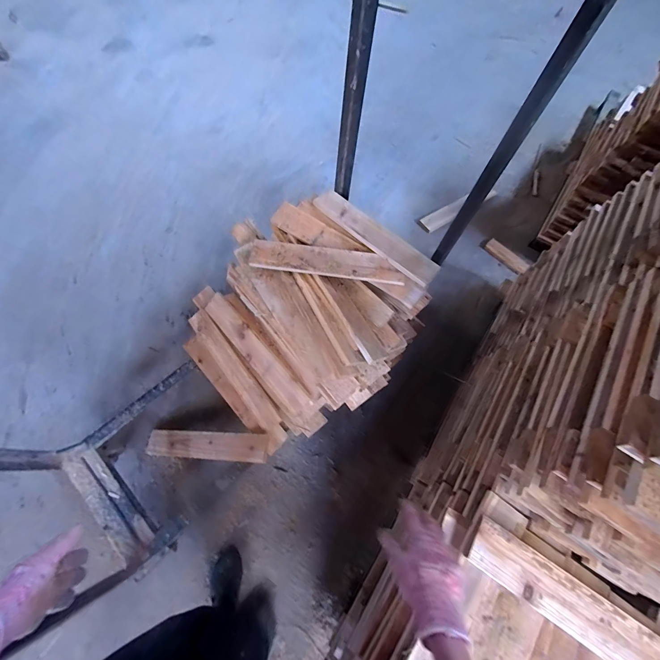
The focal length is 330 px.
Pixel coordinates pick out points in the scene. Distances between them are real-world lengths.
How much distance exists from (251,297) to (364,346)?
38.7 centimetres

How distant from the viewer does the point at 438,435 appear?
110.8 centimetres

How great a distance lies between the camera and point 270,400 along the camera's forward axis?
107.4 centimetres

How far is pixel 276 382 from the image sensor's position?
1058 mm

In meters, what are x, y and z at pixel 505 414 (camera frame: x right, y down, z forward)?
(0.418, 0.200, 0.778)

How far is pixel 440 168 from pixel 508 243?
59.1 cm

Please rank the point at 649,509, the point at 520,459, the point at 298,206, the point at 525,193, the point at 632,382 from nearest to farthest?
the point at 649,509 < the point at 632,382 < the point at 520,459 < the point at 298,206 < the point at 525,193

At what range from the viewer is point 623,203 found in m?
0.946

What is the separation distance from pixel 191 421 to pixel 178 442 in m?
0.114

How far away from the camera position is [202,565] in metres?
1.046

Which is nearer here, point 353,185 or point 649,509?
point 649,509

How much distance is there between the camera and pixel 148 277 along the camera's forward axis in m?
1.506

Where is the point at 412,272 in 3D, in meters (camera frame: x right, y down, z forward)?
(0.234, -0.164, 0.936)

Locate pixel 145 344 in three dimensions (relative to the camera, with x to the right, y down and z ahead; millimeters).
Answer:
(-759, 62, 1351)

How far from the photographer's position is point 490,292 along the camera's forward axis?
4.882 ft

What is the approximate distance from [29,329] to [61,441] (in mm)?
503

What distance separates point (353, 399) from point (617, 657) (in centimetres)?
67.7

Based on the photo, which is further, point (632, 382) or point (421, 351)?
point (421, 351)

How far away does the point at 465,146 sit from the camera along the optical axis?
187.9 cm

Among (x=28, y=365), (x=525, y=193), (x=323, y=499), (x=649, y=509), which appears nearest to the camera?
(x=649, y=509)

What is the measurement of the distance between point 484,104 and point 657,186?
1.583m

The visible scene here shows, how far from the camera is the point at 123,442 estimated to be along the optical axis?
1.233m

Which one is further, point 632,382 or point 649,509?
point 632,382
